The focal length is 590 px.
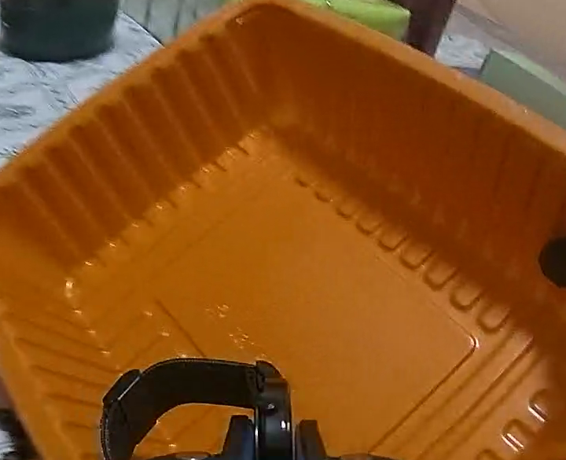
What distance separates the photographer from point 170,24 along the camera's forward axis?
1.959ft

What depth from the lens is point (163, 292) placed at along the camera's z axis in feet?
0.880

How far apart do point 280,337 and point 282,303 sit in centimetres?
1.7

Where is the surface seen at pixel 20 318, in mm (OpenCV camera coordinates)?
(-105, 33, 216)

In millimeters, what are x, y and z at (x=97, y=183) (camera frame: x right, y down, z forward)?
(-90, -24, 275)

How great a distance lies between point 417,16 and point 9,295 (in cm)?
65.1

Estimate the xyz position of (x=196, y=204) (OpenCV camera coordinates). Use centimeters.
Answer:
(-4.3, -1.3, 29.5)

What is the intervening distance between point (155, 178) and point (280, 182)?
0.063 meters

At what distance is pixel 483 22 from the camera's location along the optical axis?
1.408 meters

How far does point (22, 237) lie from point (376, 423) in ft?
0.596

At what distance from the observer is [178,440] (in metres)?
0.213

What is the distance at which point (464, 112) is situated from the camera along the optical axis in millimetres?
227

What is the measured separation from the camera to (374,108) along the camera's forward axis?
26.4 centimetres

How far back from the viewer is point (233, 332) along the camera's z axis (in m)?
0.250

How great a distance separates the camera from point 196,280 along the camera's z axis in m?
0.269

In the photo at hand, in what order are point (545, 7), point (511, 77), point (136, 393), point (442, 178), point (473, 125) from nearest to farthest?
point (136, 393)
point (473, 125)
point (442, 178)
point (511, 77)
point (545, 7)

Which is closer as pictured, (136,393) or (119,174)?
(136,393)

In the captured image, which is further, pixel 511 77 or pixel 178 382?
pixel 511 77

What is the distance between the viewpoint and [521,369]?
0.214m

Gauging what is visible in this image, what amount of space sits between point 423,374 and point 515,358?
38 mm

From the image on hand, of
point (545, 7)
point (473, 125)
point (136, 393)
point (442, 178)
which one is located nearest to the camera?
point (136, 393)

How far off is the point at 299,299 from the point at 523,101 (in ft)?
1.378

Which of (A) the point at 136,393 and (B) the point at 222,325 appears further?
(B) the point at 222,325
